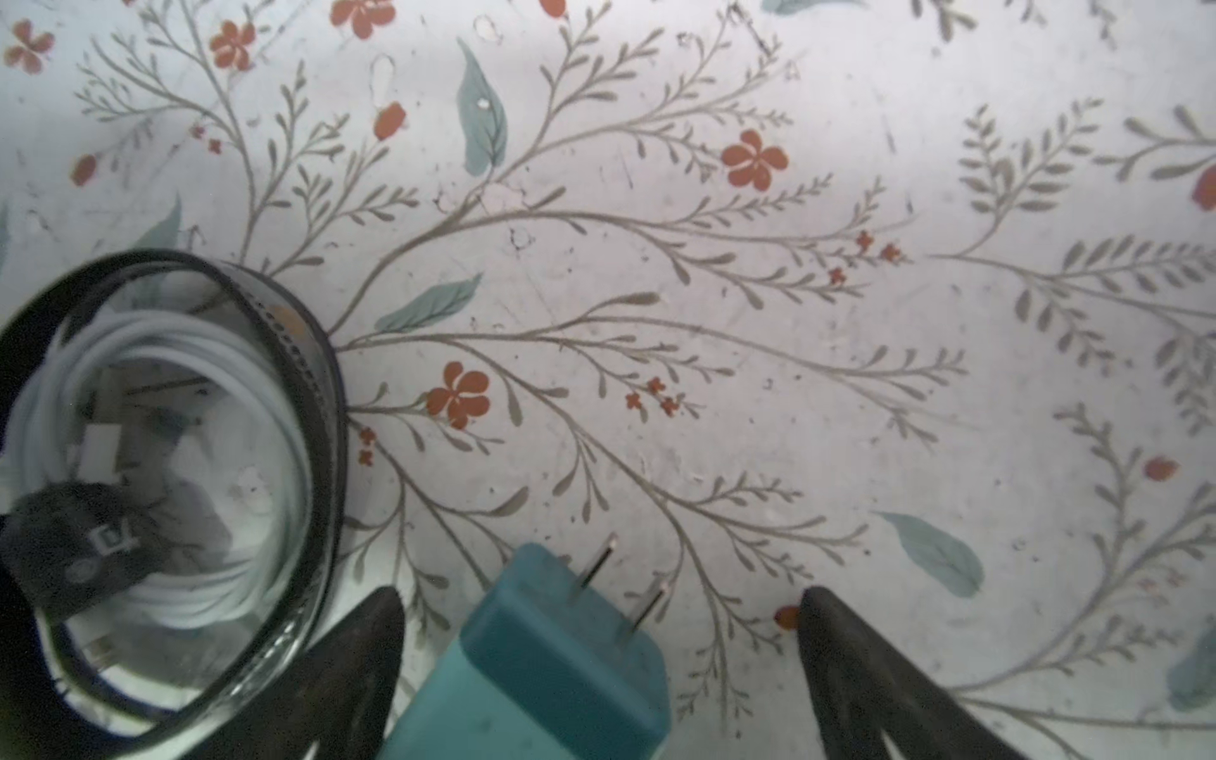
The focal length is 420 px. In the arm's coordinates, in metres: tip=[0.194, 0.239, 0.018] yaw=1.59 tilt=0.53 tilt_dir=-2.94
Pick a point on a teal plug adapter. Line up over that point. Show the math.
Teal plug adapter: at (546, 657)
Spot straight below the gripper: (605, 615)
Offset right in the picture ~ -0.008 m
Offset up in the picture ~ 0.002 m
Picture right, in the arm's axes = (cos(yaw), sin(yaw)) = (cos(1.59), sin(1.59)) = (-0.019, 1.000)
Picture up, in the arm's axes = (-sin(yaw), cos(yaw)) = (-1.000, -0.019)
Move = offset right * picture right + offset up * picture up = -0.008 * (-0.019, 1.000) + 0.002 * (-1.000, -0.019) = (-0.002, -0.008) m
Goal = tip + move = (0.194, 0.239) + (-0.002, -0.008) = (0.192, 0.231) m
Distance to move = sqrt((-0.002)**2 + (-0.008)**2) = 0.008 m
Lined up already (within 0.02 m)? 0.008 < 0.02, so yes
